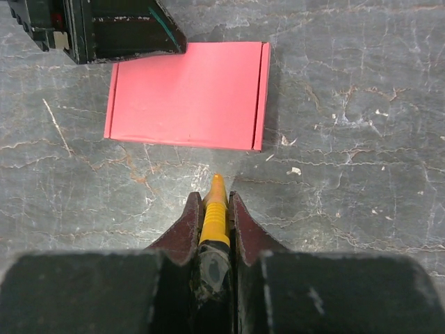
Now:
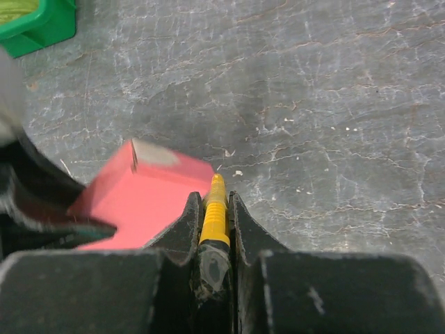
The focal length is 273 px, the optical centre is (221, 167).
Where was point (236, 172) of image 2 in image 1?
[293, 169]
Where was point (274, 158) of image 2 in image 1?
[349, 162]
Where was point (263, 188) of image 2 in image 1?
[326, 199]
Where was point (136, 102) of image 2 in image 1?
hidden
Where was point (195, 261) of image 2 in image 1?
on the gripper
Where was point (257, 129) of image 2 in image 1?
[334, 116]
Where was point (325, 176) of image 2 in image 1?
[417, 201]
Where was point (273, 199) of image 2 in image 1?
[337, 215]
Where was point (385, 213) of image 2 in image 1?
out of view
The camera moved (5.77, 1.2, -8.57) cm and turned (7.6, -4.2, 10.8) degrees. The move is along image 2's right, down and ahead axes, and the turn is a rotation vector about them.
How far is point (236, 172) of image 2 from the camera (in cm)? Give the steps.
In image 1: (293, 169)
Lens distortion: small
Corrected for the turn = (293, 169) rotated by (-7.6, 4.2, -10.8) degrees = (318, 190)
Shift in x = 318 - 236 = 82 px
Pixels from centre = 318 - 221 = 97 px
Depth = (focal length * move right - pixels from centre * move ahead) / shift = (273 * 5.77 - 97 * (-8.57)) / 82 = (1575.21 - (-831.29)) / 82 = 2406.5 / 82 = 29.3 cm
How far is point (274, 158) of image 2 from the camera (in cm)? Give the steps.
In image 1: (349, 162)
Lens distortion: small
Corrected for the turn = (349, 162) rotated by (-7.6, 4.2, -10.8) degrees = (374, 172)
Shift in x = 374 - 274 = 100 px
Pixels from centre = 374 - 221 = 153 px
Depth = (focal length * move right - pixels from centre * move ahead) / shift = (273 * 5.77 - 153 * (-8.57)) / 100 = (1575.21 - (-1311.21)) / 100 = 2886.42 / 100 = 28.9 cm
